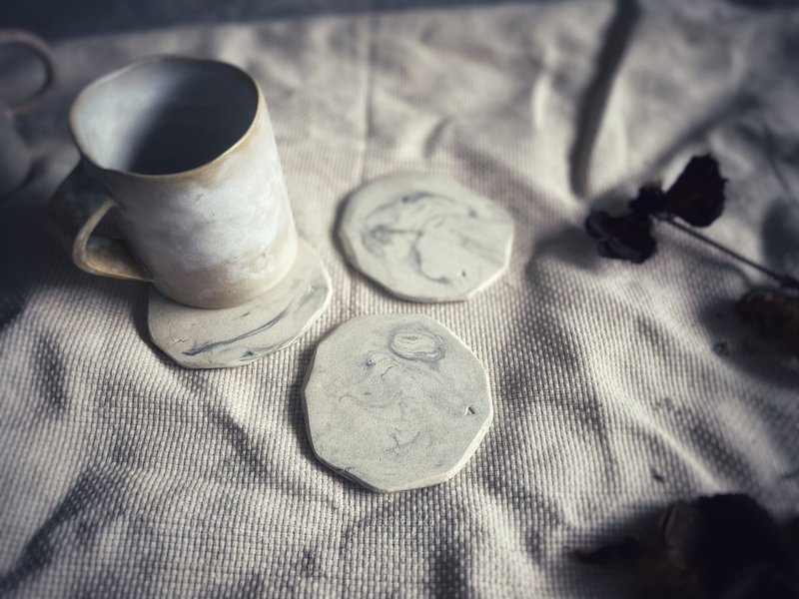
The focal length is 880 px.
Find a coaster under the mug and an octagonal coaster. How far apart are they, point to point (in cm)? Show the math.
Coaster under the mug: at (243, 319), depth ≈ 43.6 cm
Octagonal coaster: at (395, 402), depth ≈ 41.1 cm
Offset across the image ≈ 8.4 cm
Depth offset = 43.6 - 41.1 = 2.5 cm
Distance = √(offset across the image² + depth offset²) = √(8.4² + 2.5²) = 8.8 cm
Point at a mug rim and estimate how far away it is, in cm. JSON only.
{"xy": [143, 64], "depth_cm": 41.7}
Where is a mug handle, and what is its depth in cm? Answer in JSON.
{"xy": [81, 225], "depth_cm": 38.1}
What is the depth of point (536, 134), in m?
0.536
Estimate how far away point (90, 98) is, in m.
0.403
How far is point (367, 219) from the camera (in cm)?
48.4
